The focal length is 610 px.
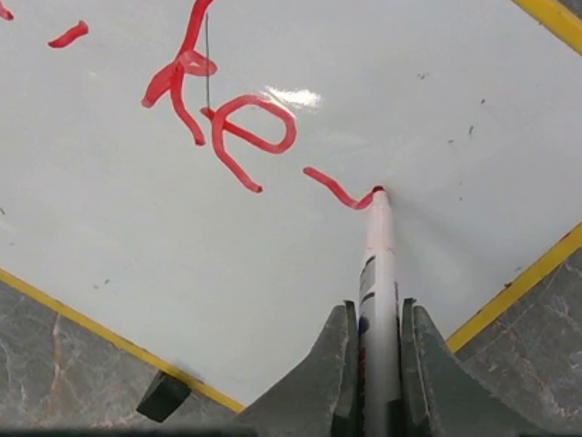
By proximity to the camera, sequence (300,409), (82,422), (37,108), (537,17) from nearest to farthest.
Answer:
(300,409), (537,17), (37,108), (82,422)

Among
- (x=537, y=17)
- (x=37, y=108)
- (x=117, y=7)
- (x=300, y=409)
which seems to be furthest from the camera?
(x=37, y=108)

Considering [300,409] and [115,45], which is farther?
[115,45]

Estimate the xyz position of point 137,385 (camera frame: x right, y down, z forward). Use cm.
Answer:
(-7.0, 7.8, 29.7)

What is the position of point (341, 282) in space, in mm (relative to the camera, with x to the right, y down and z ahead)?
(18, 22, 215)

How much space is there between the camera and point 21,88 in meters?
0.21

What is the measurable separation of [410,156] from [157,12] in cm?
8.1

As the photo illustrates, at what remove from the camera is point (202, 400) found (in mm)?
297

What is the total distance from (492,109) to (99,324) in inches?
7.34

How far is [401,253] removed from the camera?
0.655 ft

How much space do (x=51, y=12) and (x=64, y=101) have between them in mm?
28

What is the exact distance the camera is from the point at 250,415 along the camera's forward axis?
3.32 inches

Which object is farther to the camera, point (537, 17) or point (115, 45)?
point (115, 45)

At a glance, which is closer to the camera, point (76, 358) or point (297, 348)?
point (297, 348)

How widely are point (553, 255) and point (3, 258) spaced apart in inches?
8.28

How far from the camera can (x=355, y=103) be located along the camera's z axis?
175 mm

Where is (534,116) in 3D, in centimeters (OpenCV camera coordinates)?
(6.7, -2.8, 16.0)

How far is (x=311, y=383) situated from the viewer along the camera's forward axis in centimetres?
9.4

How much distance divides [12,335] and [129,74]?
0.520 ft

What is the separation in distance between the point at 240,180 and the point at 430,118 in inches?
2.59

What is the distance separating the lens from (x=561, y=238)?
0.584 feet

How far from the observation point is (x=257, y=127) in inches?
7.47

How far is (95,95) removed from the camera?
0.664 feet
